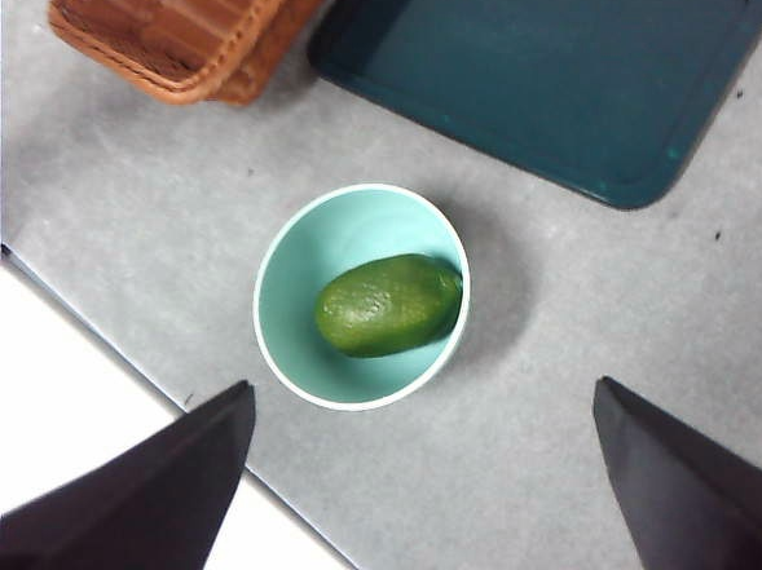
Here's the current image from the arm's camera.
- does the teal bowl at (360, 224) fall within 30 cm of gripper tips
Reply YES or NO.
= YES
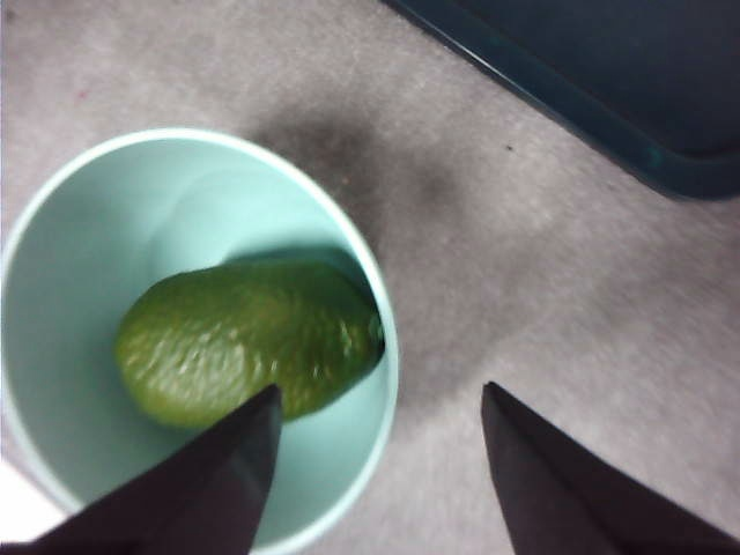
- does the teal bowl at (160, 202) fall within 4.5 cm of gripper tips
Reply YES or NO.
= NO
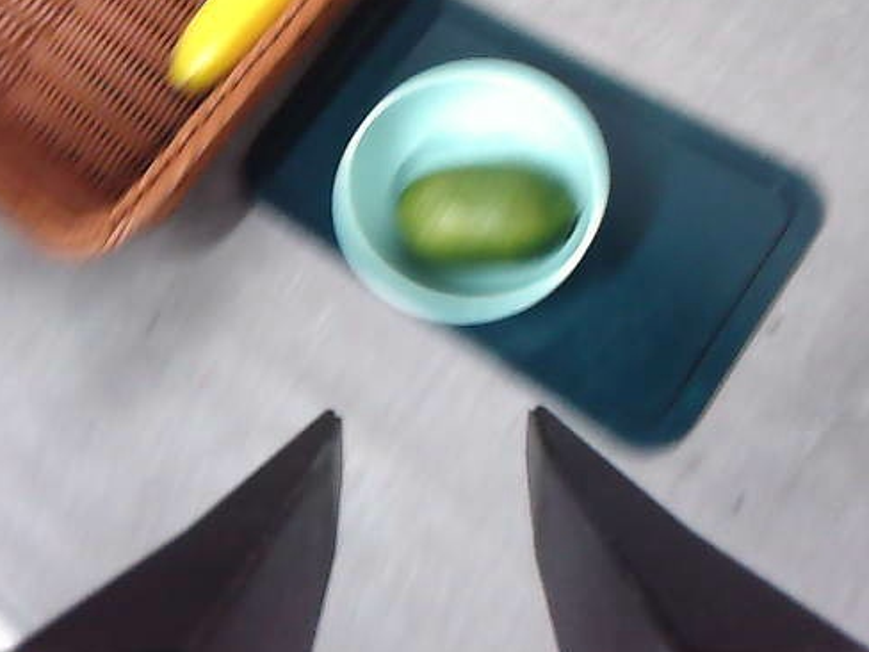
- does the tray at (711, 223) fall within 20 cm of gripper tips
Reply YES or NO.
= NO
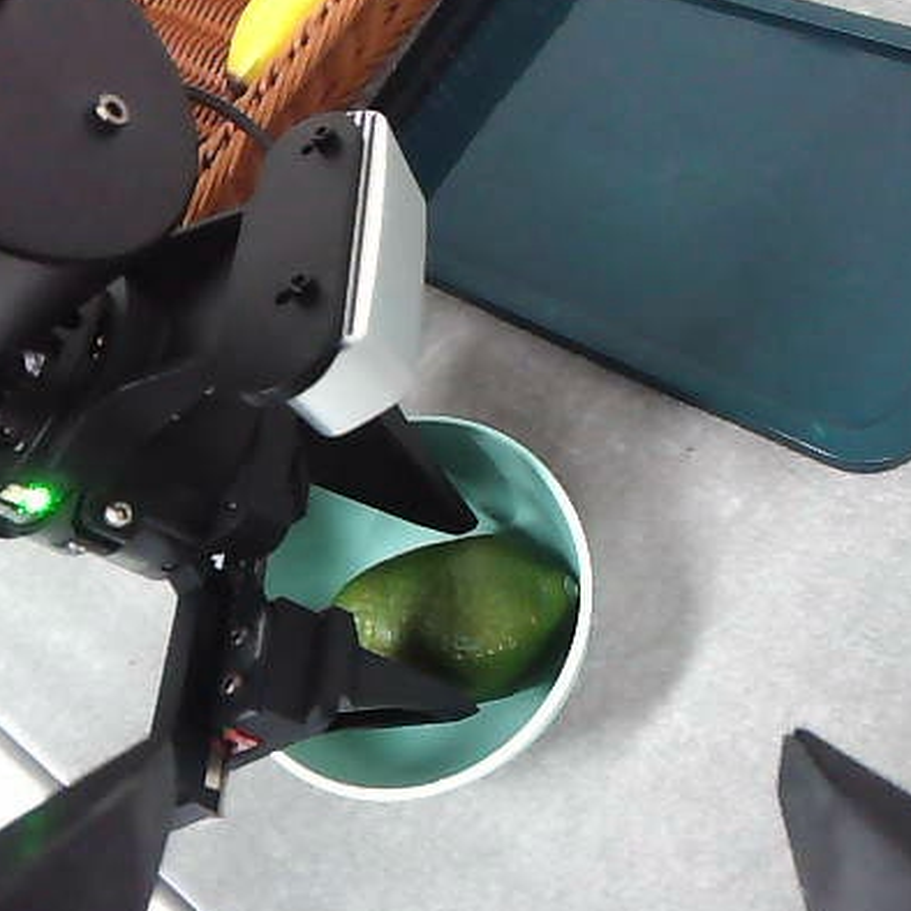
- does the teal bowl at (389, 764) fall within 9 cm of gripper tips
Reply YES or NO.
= NO
